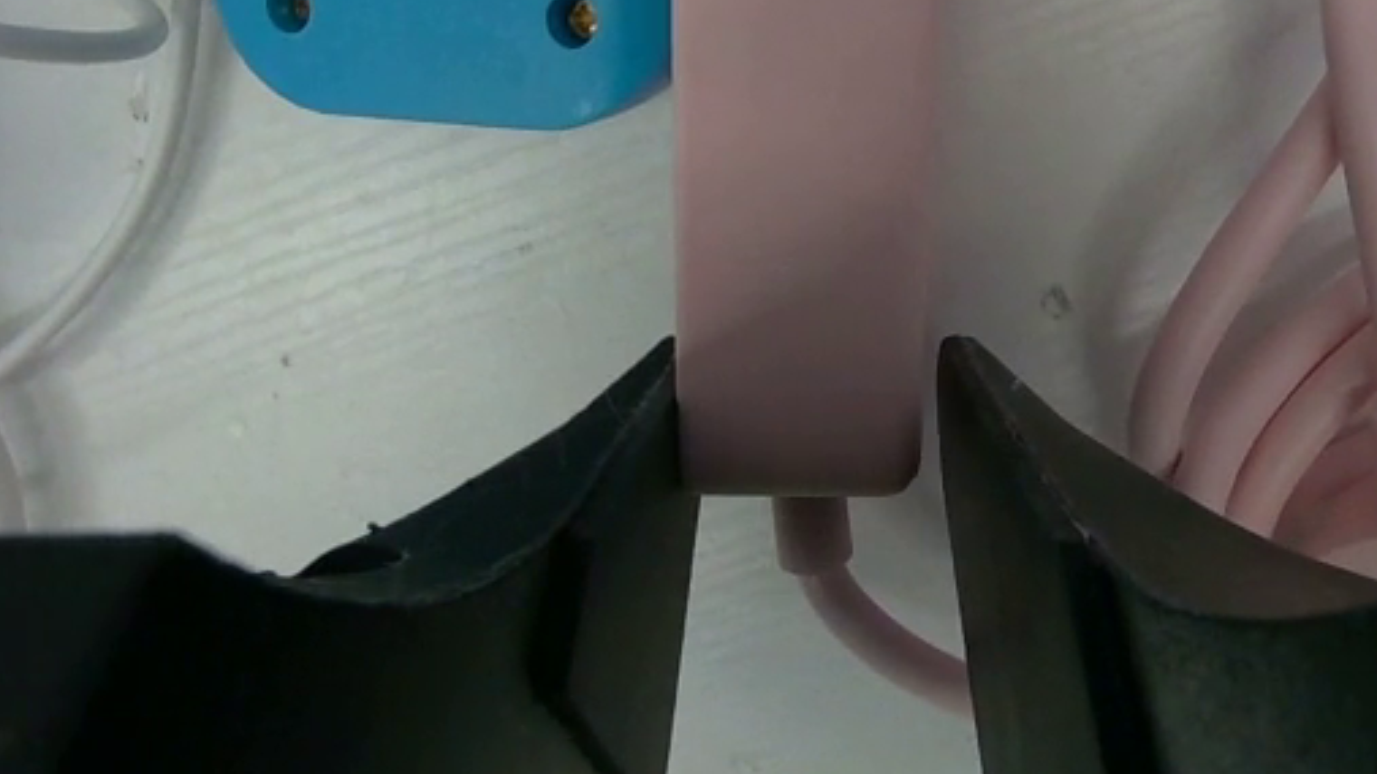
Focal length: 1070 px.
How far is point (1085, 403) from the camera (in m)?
0.158
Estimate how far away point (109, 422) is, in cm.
17.3
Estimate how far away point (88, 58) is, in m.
0.155
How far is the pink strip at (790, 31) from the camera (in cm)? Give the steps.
True size ≈ 2.7 cm
Opposite edges: (674, 31), (932, 31)
Size in the image = 932 - 674 = 258 px
Distance = focal length · true size / size in the image = 1070 · 2.7 / 258 = 11.2 cm
